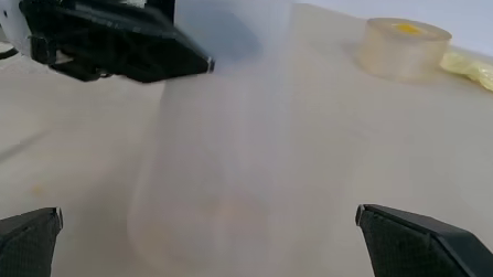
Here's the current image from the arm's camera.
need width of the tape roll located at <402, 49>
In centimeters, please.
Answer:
About 8.5 centimeters.
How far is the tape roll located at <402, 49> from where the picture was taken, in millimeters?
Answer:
About 484 millimeters.
